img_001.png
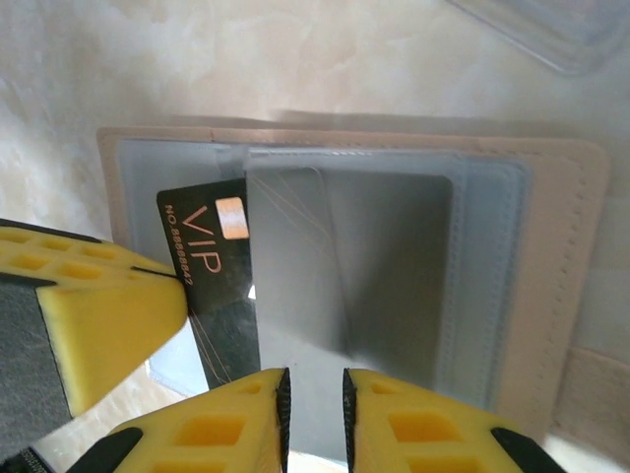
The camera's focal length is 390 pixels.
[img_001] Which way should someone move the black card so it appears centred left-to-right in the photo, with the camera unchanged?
Right
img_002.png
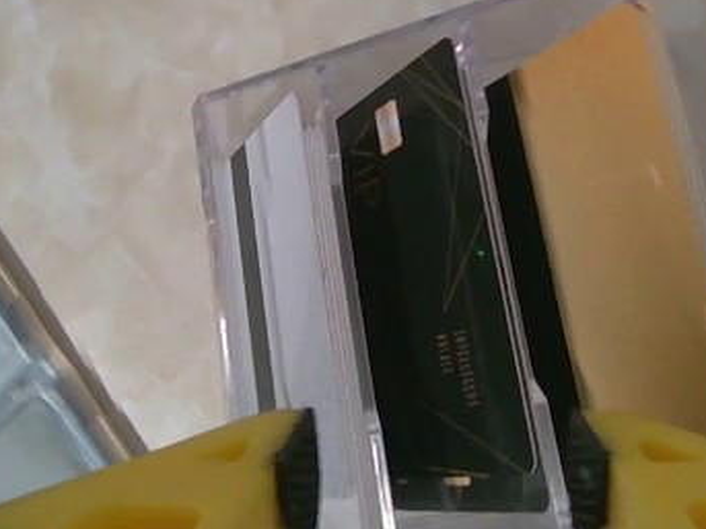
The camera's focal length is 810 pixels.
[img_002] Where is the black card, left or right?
Right
